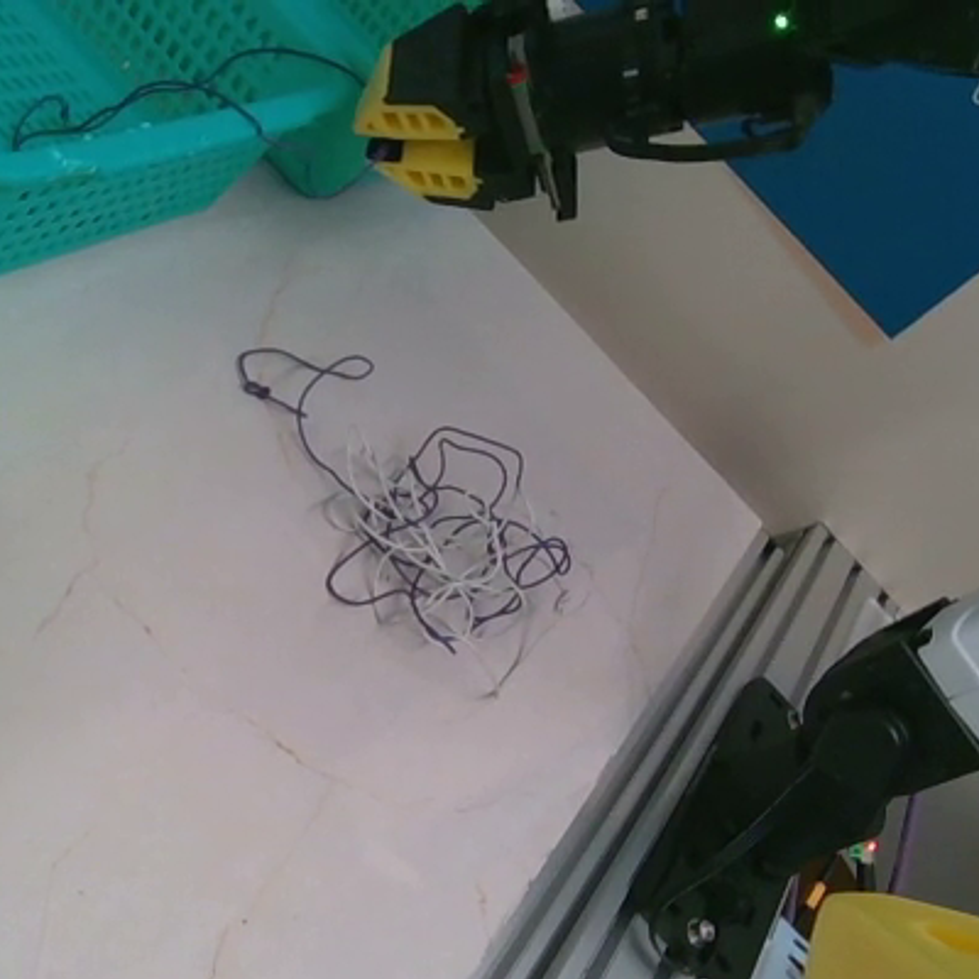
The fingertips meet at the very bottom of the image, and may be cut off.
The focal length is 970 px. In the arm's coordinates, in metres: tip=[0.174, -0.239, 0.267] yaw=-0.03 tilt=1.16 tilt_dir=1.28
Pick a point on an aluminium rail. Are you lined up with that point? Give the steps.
Aluminium rail: pixel (620, 931)
Going straight down, the gripper lands: below the picture
Error right in the picture ≈ 0.267 m
Error up in the picture ≈ 0.107 m
Picture right, in the arm's axes = (cos(yaw), sin(yaw)) = (cos(-0.03), sin(-0.03)) = (1.000, -0.030)
Picture up, in the arm's axes = (-sin(yaw), cos(yaw)) = (0.030, 1.000)
Move = error right · picture right + error up · picture up = 0.267 · (1.000, -0.030) + 0.107 · (0.030, 1.000) = (0.270, 0.099) m
Goal = tip + move = (0.174, -0.239) + (0.270, 0.099) = (0.444, -0.140) m
Distance to move = √(0.270² + 0.099²) = 0.288 m
Lined up (within 0.02 m)? 0.288 ≥ 0.02, so no
